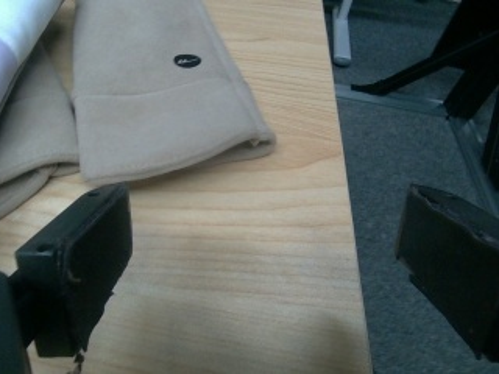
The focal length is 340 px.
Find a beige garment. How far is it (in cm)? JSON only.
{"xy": [167, 114], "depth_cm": 15.2}
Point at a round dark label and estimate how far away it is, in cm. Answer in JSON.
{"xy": [186, 61], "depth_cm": 18.0}
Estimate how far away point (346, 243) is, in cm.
13.4
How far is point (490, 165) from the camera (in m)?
0.919
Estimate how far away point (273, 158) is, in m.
0.159
